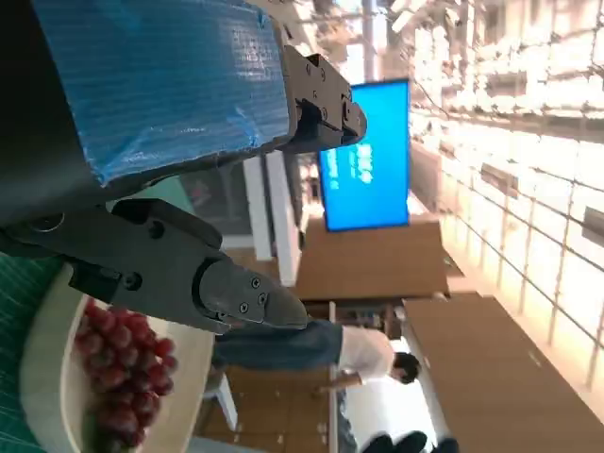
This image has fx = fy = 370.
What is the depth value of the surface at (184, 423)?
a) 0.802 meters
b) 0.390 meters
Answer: b)
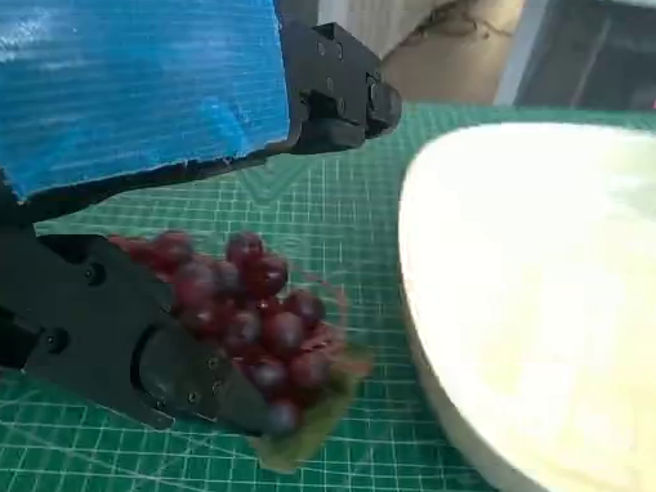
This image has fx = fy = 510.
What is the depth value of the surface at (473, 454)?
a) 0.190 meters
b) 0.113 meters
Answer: a)
